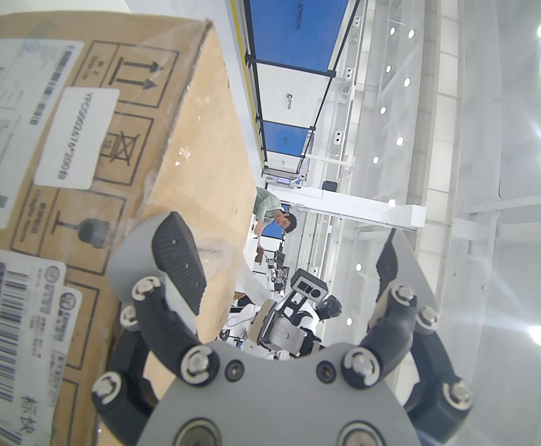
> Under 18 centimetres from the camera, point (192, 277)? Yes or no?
Yes
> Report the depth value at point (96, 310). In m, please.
~0.086 metres
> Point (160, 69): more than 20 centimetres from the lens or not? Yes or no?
No
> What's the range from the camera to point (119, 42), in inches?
~4.0 inches
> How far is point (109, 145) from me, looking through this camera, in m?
~0.094 metres
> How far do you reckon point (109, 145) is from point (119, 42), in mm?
~56 millimetres
